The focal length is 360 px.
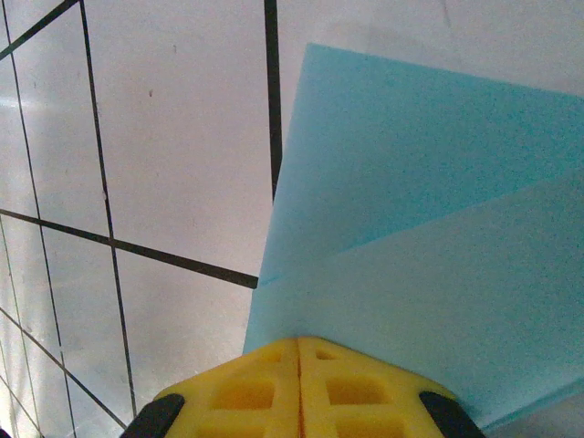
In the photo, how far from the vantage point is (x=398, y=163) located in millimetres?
68

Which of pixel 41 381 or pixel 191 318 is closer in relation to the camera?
pixel 191 318

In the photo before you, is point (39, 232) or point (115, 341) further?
point (39, 232)

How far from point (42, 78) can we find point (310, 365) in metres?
0.196

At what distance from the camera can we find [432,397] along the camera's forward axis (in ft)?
0.200

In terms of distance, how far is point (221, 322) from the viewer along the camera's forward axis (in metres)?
0.115

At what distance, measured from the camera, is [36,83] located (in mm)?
186

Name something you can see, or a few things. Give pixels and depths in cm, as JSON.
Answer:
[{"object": "paper", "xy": [429, 228], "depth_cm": 6.7}]

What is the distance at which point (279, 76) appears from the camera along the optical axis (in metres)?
0.084

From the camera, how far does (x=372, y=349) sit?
0.255 feet

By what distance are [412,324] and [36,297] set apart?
0.918 ft

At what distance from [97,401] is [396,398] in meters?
0.209

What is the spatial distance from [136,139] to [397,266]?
4.13 inches

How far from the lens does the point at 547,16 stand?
0.052 m

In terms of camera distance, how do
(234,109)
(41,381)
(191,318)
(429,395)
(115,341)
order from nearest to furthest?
(429,395) < (234,109) < (191,318) < (115,341) < (41,381)

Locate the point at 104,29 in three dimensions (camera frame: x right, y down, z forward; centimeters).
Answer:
(-7.0, -7.2, 13.2)

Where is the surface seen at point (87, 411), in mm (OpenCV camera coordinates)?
(-128, 118, 223)

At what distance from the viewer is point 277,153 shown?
89 mm
